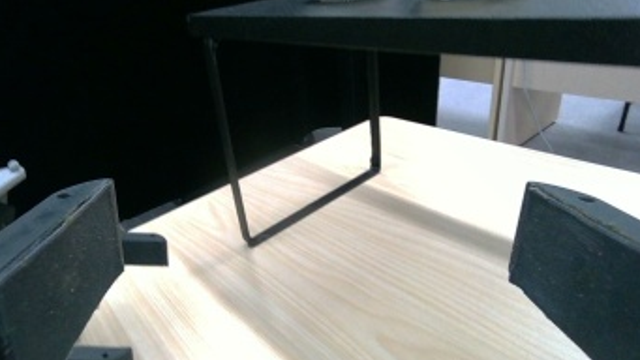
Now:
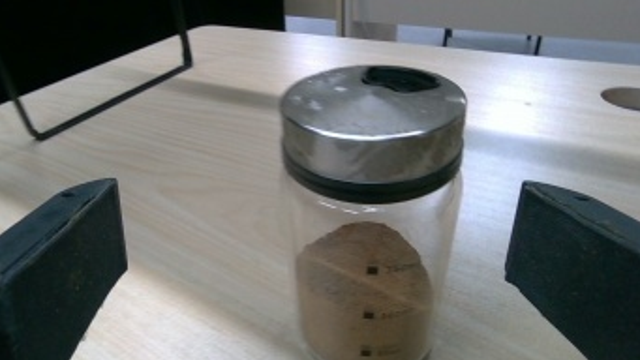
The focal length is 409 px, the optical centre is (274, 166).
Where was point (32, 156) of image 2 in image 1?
[249, 265]
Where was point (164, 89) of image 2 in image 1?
[355, 198]
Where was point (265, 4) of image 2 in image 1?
[420, 71]
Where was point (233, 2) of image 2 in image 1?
[389, 70]
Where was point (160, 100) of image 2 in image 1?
[355, 213]
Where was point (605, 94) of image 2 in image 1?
out of view
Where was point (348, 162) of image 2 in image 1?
out of view
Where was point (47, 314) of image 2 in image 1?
on the gripper
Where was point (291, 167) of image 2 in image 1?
out of view
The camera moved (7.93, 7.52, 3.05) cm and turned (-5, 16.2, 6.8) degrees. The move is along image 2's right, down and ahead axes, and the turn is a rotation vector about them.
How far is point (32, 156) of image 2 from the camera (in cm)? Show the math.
Match in image 1: (249, 265)
Lens distortion: small
Corrected for the turn = (249, 265) rotated by (5, -16.2, -6.8) degrees = (140, 242)
Shift in x = 140 - 32 = 108 px
Pixels from centre = 140 - 274 = -134 px
Depth = (focal length * move right - pixels from centre * move ahead) / shift = (409 * 7.93 - (-134) * 3.05) / 108 = (3243.37 - (-408.7)) / 108 = 3652.07 / 108 = 33.8 cm
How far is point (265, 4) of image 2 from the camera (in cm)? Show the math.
Match in image 1: (420, 71)
Lens distortion: small
Corrected for the turn = (420, 71) rotated by (5, -16.2, -6.8) degrees = (287, 29)
Shift in y = 29 - 4 = 25 px
Pixels from centre = 29 - 166 = -137 px
Depth = (focal length * move down - pixels from centre * move ahead) / shift = (409 * 7.52 - (-137) * 3.05) / 25 = (3075.68 - (-417.85)) / 25 = 3493.53 / 25 = 139.7 cm
